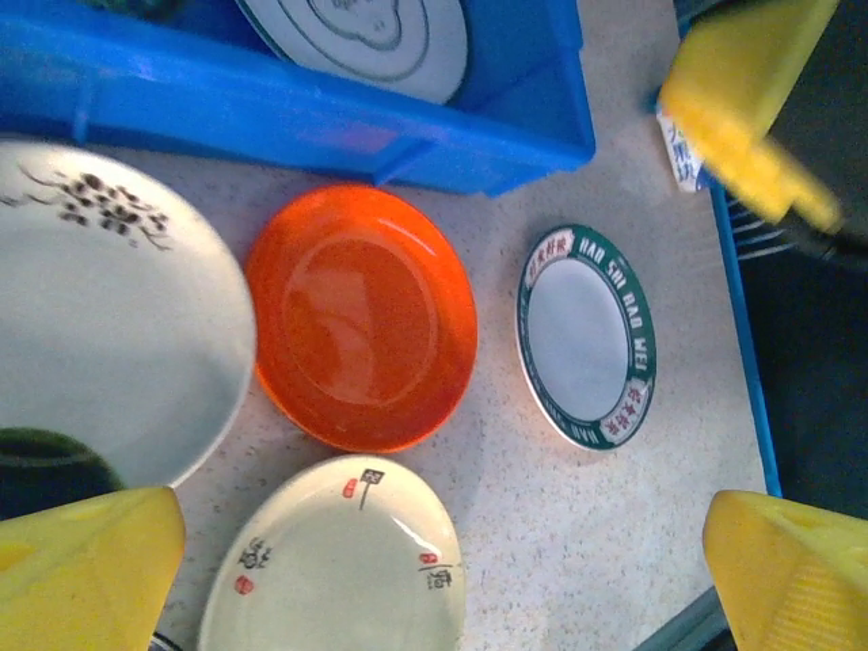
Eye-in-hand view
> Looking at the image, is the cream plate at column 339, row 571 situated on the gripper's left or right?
left
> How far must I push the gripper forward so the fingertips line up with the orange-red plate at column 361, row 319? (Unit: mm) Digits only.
206
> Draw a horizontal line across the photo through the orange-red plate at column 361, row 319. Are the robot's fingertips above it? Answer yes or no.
No.
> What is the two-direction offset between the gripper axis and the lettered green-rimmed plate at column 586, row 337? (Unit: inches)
right by 4.7, down by 5.3
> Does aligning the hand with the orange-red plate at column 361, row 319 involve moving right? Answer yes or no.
No.
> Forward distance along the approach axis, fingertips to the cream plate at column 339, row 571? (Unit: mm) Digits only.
118
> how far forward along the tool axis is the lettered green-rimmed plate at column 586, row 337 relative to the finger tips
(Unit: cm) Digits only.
31.8
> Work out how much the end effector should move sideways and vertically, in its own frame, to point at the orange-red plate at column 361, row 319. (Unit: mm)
left by 47, down by 63
